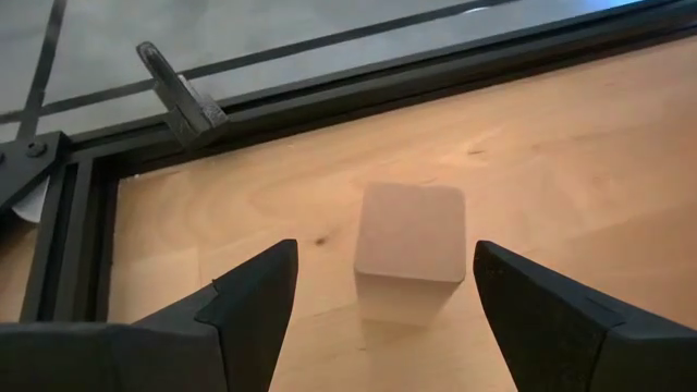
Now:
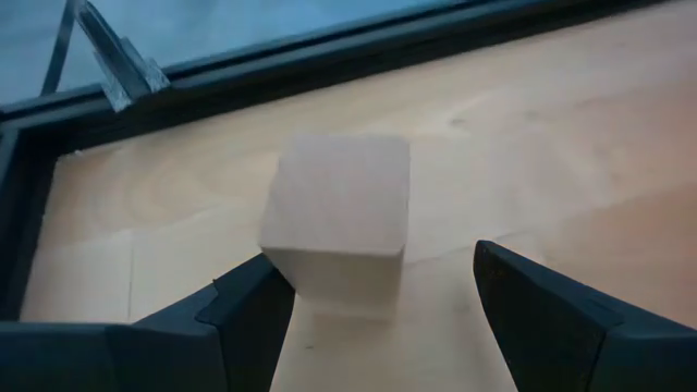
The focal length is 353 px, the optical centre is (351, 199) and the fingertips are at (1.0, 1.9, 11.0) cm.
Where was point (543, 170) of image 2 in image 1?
[550, 197]
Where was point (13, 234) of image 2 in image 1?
[96, 253]
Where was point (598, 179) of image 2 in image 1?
[595, 205]
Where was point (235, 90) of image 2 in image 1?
[280, 122]
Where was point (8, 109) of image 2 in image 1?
[79, 138]
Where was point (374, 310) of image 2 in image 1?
[416, 319]
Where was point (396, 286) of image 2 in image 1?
[444, 302]
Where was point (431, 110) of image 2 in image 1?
[450, 142]
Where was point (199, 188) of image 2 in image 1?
[254, 211]
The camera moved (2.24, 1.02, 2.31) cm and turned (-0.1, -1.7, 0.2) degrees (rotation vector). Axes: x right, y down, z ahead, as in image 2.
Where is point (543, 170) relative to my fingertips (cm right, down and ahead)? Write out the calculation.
Match in image 1: (550, 197)
Lens distortion: small
Corrected for the turn = (550, 197) rotated by (0.1, 1.7, -0.2) degrees = (564, 196)
Disparity in y = 196 − 170 = 26 px
Pixels from centre = 196 − 199 = -3 px
Depth = (focal length × move down − pixels from centre × move ahead) / disparity = (353 × 1.02 − (-3) × 2.31) / 26 = (360.06 − (-6.93)) / 26 = 366.99 / 26 = 14.1 cm
Right of the camera = (x − centre x) × depth / focal length = (543 − 351) × 14.1 / 353 = 7.7 cm
Down from the camera = (y − centre y) × depth / focal length = (170 − 199) × 14.1 / 353 = -1.2 cm
From the fingertips = (right, down, depth) − fingertips = (7.7, -1.2, 14.1) − (1.0, 1.9, 11.0) = (6.7, -3.1, 3.1) cm
Between the fingers? no
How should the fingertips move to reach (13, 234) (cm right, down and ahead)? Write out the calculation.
Match in image 1: (96, 253)
Lens distortion: small
Corrected for the turn = (96, 253) rotated by (0.1, 1.7, -0.2) degrees = (112, 252)
Disparity in x = 112 − 13 = 99 px
Pixels from centre = 112 − 351 = -239 px
Depth = (focal length × move right − pixels from centre × move ahead) / disparity = (353 × 2.24 − (-239) × 2.31) / 99 = (790.72 − (-552.09)) / 99 = 1342.81 / 99 = 13.6 cm
Right of the camera ≈ -13.2 cm
Down from the camera ≈ 1.4 cm
From the fingertips = (right, down, depth) − fingertips = (-13.2, 1.4, 13.6) − (1.0, 1.9, 11.0) = (-14.2, -0.5, 2.6) cm
Between the fingers? no
